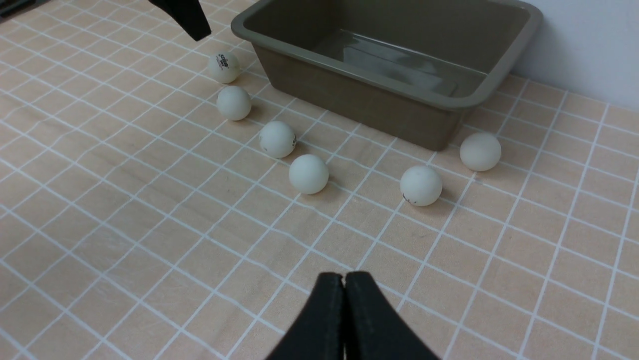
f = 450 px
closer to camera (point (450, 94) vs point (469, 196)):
point (469, 196)
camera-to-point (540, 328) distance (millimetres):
359
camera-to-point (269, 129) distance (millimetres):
476
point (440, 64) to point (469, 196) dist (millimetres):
230
